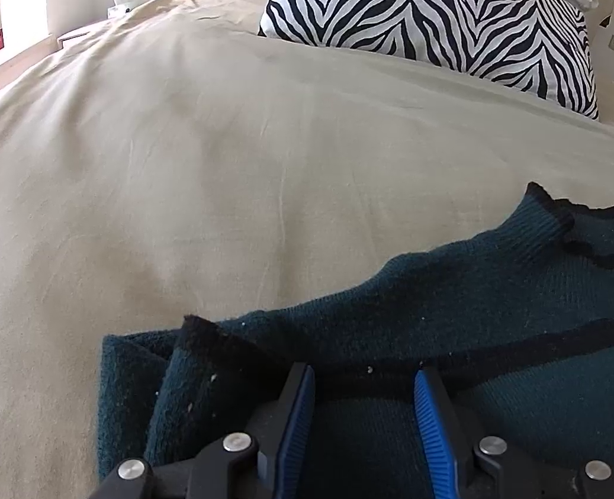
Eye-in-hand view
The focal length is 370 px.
Q: quick q: the beige bed at (154,203) farther from cam than the zebra-print pillow at (433,14)? Write 1 for yes and 0 for no.
A: 0
Q: What's the camera depth reading for the dark teal sweater at (568,346), in mm?
A: 115 millimeters.
Q: Give the 3D distance separating the dark teal sweater at (568,346) and the zebra-print pillow at (433,14). (in mm)
A: 519 millimeters.
Q: Who's farther from the camera here, pixel (199,231) or the sleeve at (166,381)?
A: Pixel (199,231).
Q: the depth at pixel (223,52), in mm?
A: 389 millimeters.
Q: how far away is pixel (469,29) from the camera in this shot
(in mm)
A: 443 millimeters.
